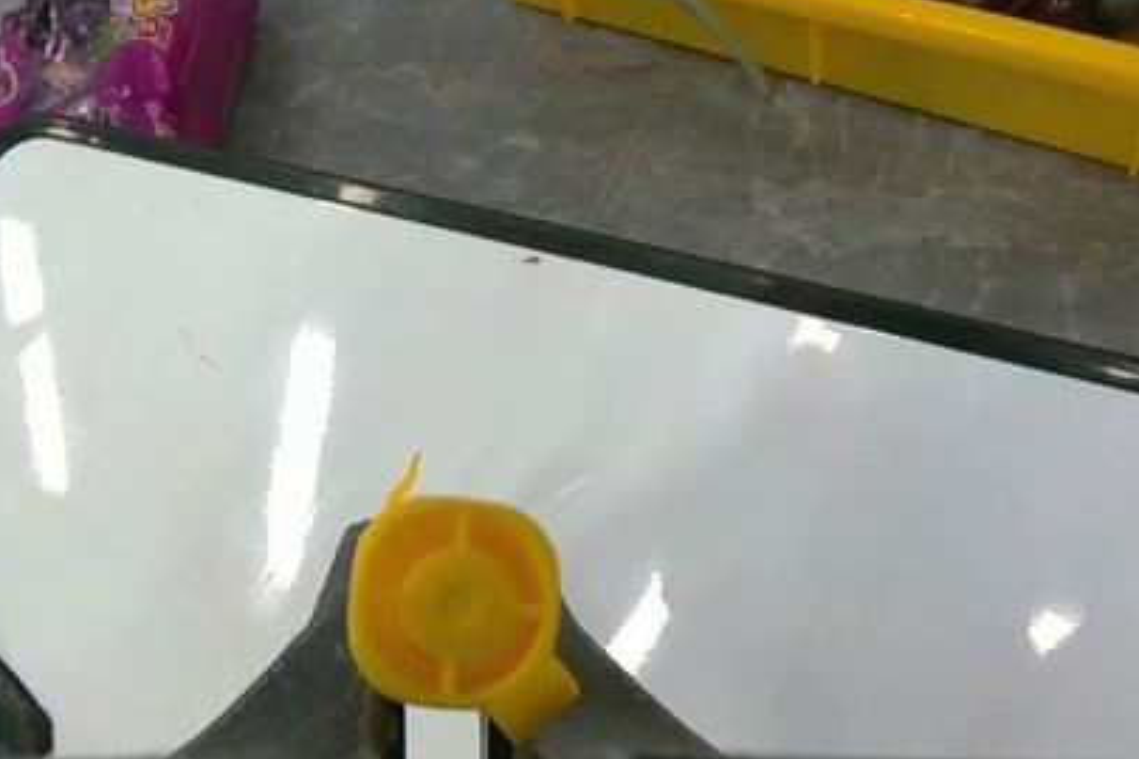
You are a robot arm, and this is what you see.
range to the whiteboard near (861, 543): 8 inches.
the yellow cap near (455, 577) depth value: 3 inches.
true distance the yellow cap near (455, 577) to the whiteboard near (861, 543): 5 inches.
